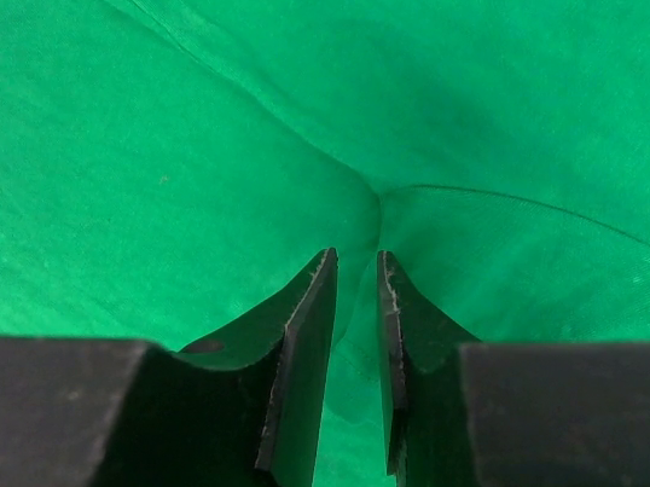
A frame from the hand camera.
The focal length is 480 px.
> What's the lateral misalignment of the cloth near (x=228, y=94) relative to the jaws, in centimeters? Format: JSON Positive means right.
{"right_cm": -4.9}
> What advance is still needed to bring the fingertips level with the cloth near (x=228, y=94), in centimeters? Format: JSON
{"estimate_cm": 6.4}
